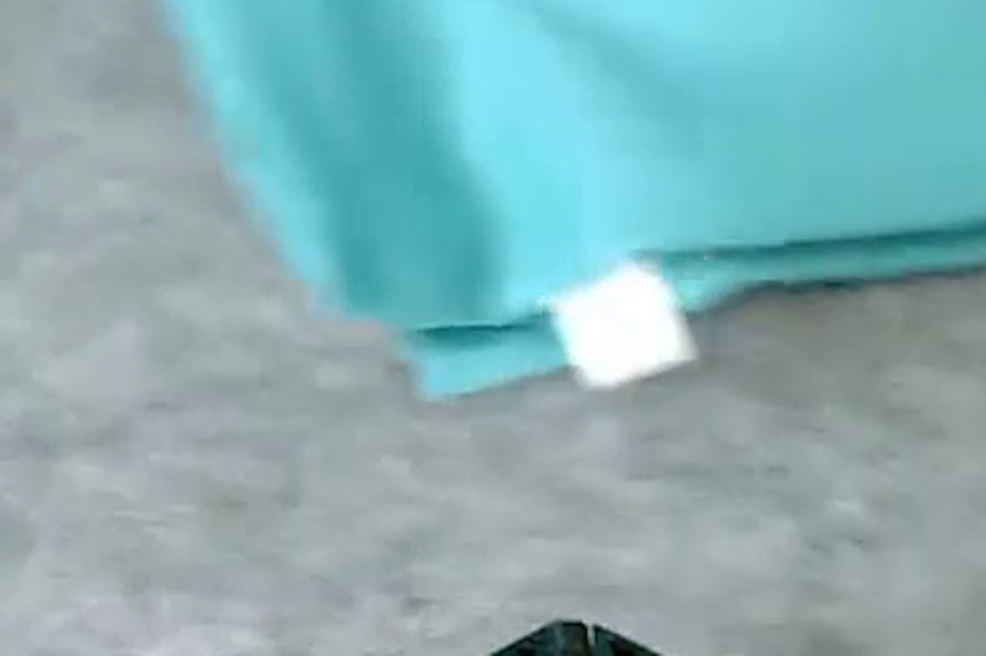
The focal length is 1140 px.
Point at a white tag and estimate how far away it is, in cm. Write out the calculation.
Location: (621, 326)
Edge pixels: (564, 348), (677, 305)
Size in the image = sqrt((677 - 564)**2 + (348 - 305)**2) = 121 px
Physical size ~ 1.7 cm
Depth = focal length * physical size / size in the image = 1140 * 1.7 / 121 = 16.0 cm
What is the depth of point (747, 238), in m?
0.150
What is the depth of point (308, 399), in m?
0.173
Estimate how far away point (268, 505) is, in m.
0.180
